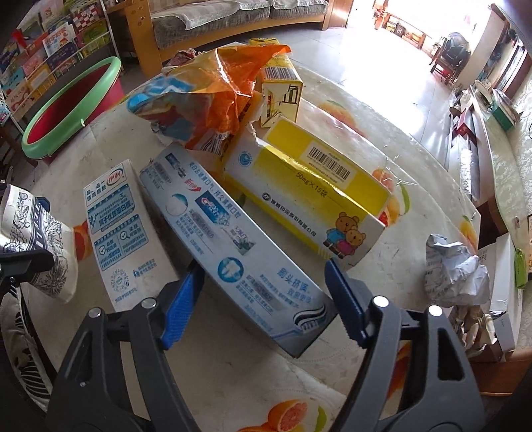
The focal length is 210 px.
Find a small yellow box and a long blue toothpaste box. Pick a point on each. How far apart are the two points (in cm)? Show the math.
Small yellow box: pixel (279, 83), depth: about 15.2 cm
Long blue toothpaste box: pixel (255, 273), depth: about 9.9 cm
Gap across the image: about 14.1 cm
Depth gap = 15.2 - 9.9 = 5.3 cm
Total distance = sqrt(gap across the image^2 + depth gap^2) = sqrt(14.1^2 + 5.3^2) = 15.1 cm
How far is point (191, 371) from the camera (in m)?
0.109
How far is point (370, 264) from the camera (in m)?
0.151
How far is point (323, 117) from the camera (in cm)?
21.6
